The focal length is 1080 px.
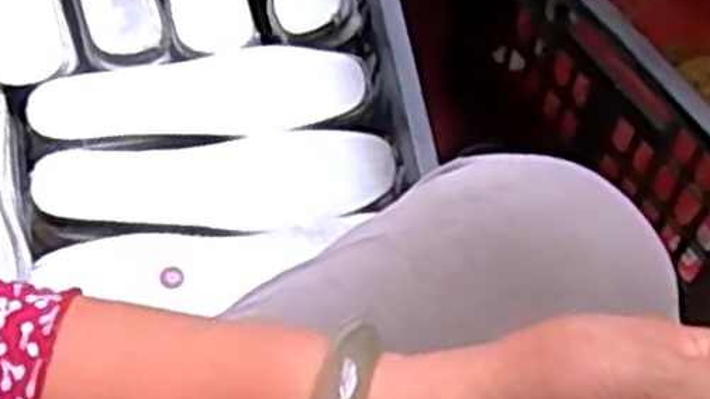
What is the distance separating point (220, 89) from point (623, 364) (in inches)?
19.63

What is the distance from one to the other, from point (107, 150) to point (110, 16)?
0.112m

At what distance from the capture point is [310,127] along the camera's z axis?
717mm

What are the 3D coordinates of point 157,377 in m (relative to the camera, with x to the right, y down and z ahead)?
(-0.055, 0.049, 0.296)

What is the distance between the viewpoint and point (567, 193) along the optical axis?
1.375ft

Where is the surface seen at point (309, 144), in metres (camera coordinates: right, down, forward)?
(-0.031, -0.036, 0.712)

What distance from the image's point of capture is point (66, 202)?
2.225 feet

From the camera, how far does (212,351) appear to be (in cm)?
29.8

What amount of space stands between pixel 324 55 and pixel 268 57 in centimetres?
4.0

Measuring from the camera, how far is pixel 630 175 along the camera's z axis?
805 millimetres

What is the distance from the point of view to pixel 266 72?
743 millimetres

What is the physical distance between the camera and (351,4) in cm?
76.0

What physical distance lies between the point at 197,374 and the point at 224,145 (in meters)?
0.424

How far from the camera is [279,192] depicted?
692 millimetres

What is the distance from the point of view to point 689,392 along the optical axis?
27.3 centimetres

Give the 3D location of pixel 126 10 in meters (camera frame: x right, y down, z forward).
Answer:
(-0.165, -0.136, 0.767)

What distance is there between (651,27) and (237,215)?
47.9 centimetres
